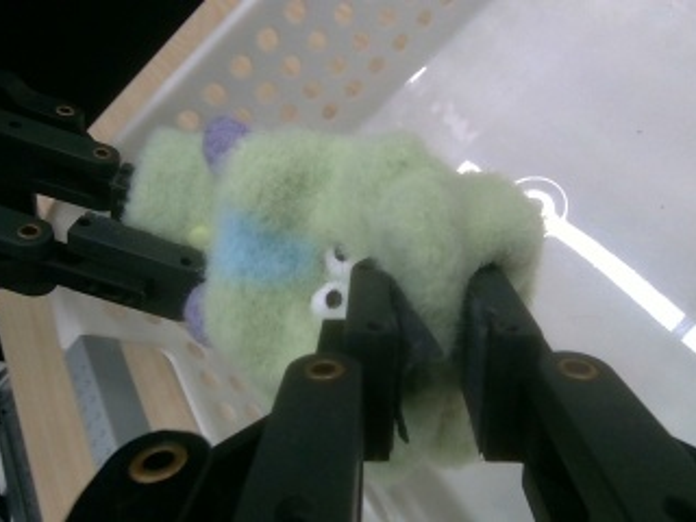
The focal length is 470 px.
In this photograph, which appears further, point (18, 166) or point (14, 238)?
point (18, 166)

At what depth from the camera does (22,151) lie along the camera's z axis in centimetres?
14.7

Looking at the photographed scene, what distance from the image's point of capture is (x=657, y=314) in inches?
6.11

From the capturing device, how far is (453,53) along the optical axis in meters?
0.23

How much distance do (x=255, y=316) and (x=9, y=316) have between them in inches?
12.25

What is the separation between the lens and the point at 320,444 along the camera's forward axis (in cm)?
5.4

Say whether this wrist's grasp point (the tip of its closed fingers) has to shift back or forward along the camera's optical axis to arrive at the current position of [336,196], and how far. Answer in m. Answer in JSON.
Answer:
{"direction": "back", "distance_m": 0.018}

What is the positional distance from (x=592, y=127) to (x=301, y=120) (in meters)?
0.13

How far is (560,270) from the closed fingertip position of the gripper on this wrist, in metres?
0.09

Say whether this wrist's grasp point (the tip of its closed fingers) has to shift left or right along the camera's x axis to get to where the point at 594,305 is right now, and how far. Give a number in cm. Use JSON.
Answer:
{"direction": "right", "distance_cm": 7.4}

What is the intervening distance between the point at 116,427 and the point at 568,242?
166 millimetres

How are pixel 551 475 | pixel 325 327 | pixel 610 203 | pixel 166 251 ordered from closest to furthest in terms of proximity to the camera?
pixel 551 475 → pixel 325 327 → pixel 166 251 → pixel 610 203

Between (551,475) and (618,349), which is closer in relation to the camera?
(551,475)

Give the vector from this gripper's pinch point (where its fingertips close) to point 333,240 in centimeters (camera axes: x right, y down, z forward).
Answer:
(-1.9, -1.1, -1.8)

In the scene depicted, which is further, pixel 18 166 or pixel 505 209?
pixel 18 166

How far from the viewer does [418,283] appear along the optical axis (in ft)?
0.27

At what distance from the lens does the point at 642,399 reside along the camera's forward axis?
0.15 metres

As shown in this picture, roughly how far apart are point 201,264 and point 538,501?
8.3 centimetres

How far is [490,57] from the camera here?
220 mm

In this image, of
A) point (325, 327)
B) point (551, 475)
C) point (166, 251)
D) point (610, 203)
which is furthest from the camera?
point (610, 203)

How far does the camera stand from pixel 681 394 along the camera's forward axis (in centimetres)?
14.5

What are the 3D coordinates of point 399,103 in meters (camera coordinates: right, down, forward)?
(0.026, -0.080, 0.237)

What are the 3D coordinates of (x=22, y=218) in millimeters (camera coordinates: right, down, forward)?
(-84, -11, 127)

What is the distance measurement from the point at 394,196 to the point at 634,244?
0.13 meters

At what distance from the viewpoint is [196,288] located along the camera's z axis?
0.371ft

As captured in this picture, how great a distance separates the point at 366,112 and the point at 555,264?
0.401ft

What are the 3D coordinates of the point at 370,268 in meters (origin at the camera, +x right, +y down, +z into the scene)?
(0.005, 0.001, 0.090)
